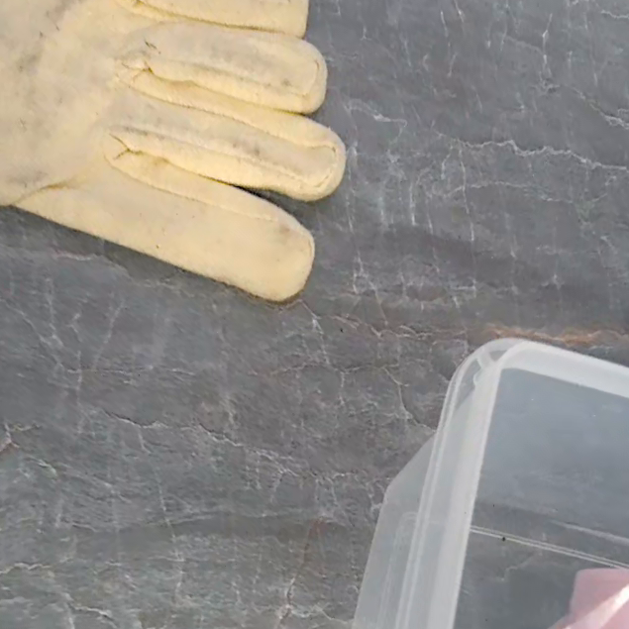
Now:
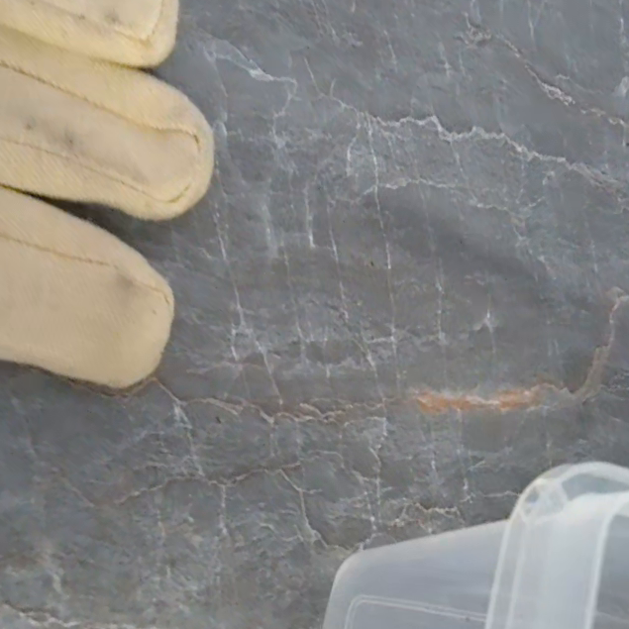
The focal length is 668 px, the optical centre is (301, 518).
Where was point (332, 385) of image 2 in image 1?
[425, 315]
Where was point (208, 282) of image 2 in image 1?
[339, 244]
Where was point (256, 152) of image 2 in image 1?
[376, 164]
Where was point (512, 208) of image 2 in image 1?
[578, 202]
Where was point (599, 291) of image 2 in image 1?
out of view
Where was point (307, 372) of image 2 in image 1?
[406, 305]
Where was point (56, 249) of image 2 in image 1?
[245, 213]
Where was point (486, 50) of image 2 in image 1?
[556, 94]
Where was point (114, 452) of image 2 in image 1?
[272, 342]
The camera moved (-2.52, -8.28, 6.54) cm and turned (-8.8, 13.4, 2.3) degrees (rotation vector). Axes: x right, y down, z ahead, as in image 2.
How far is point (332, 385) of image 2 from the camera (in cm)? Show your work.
Same point in image 1: (425, 315)
Lens distortion: small, but non-square pixels can throw off triangulation
Estimated depth ≈ 19.4 cm
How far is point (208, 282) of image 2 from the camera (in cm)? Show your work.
Same point in image 1: (339, 244)
Lens distortion: small, but non-square pixels can throw off triangulation
Estimated depth ≈ 17.8 cm
